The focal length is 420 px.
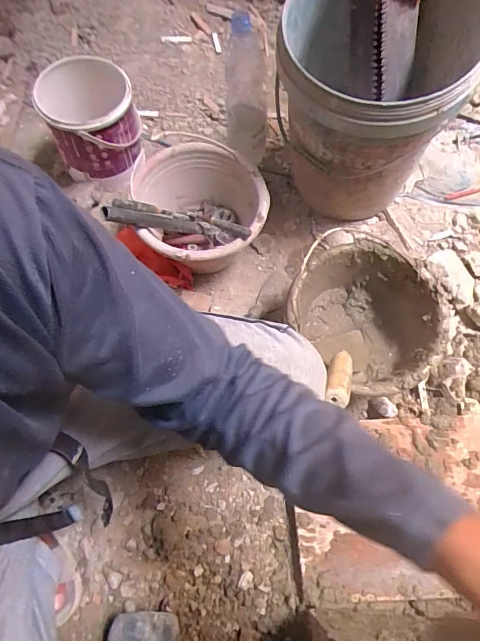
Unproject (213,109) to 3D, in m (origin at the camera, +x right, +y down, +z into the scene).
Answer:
(-0.067, -0.539, 1.062)

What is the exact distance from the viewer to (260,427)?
0.978 feet

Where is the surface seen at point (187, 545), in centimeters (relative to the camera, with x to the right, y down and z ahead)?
(-8.3, 35.4, 65.6)

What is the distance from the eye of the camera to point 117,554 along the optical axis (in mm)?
653

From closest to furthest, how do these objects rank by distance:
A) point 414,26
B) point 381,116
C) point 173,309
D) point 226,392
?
point 173,309 → point 226,392 → point 381,116 → point 414,26

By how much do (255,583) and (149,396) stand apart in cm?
49.0

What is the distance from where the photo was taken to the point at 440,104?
586 millimetres

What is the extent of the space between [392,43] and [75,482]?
0.906 m

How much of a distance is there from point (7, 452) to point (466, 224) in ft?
3.223

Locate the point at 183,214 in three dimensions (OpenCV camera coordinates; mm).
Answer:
(-115, -216, 850)

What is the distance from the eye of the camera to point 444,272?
867 mm

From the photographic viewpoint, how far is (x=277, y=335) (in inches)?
19.97

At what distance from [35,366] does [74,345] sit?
0.082 ft

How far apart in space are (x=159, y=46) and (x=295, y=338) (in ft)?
3.285

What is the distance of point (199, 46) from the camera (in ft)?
3.687

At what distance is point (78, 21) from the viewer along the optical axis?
45.41 inches

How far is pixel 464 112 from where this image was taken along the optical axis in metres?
1.061

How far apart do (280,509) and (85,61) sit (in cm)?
94.8

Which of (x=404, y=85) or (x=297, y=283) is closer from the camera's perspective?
(x=297, y=283)

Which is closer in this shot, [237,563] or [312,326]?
[237,563]

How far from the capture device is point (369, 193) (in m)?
0.827

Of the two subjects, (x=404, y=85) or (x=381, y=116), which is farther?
(x=404, y=85)

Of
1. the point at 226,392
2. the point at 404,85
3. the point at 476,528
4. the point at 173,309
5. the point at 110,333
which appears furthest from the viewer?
the point at 404,85
